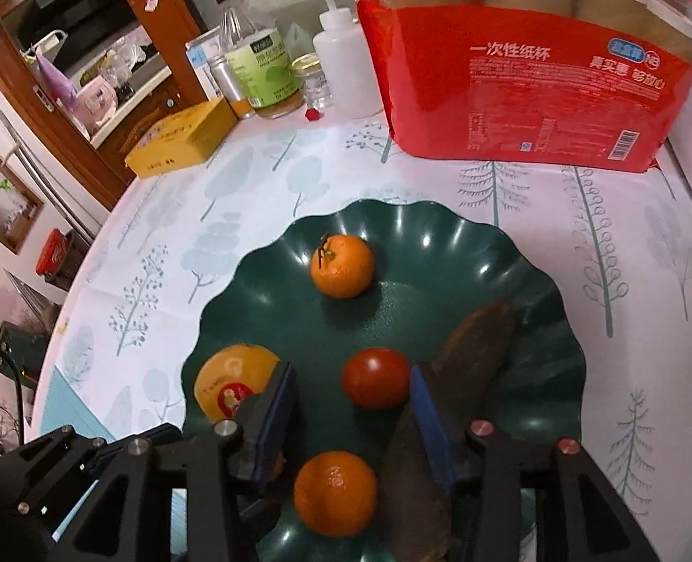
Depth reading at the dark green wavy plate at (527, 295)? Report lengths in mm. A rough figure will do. 152 millimetres.
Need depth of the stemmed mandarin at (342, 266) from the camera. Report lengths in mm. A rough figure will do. 179 millimetres.
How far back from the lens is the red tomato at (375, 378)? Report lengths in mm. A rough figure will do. 143 millimetres.
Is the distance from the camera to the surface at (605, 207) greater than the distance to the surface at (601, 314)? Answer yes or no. Yes.
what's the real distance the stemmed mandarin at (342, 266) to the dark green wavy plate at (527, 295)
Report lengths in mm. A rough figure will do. 109 millimetres.
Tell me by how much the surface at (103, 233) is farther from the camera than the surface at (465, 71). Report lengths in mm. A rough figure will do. 218 millimetres.
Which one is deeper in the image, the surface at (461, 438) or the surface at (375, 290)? The surface at (375, 290).
